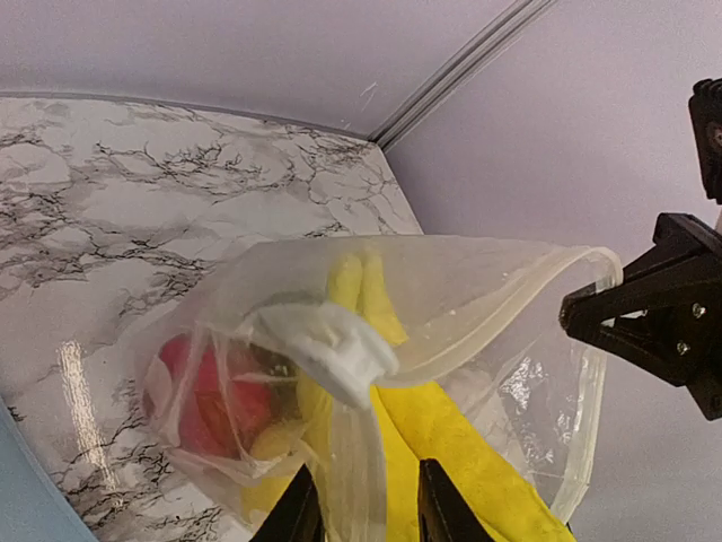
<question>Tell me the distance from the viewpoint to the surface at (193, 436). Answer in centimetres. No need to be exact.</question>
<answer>approx. 24 centimetres</answer>
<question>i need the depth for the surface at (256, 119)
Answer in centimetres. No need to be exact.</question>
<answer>approx. 47 centimetres</answer>
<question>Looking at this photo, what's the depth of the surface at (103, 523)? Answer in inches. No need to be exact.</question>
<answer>approx. 7 inches</answer>
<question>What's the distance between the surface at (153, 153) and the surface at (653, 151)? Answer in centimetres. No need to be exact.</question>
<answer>approx. 61 centimetres</answer>
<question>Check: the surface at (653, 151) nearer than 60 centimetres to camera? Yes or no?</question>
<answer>yes</answer>
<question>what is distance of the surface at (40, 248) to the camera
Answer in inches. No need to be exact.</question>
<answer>approx. 9 inches</answer>
